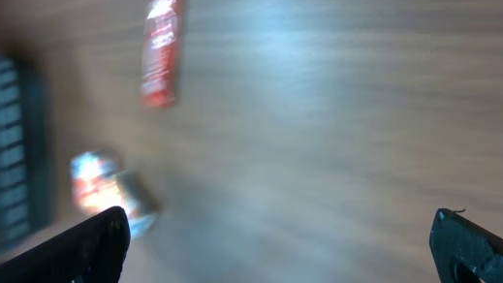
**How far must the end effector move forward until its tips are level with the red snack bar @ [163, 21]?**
25.8 centimeters.

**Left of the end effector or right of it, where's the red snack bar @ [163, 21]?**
Left.

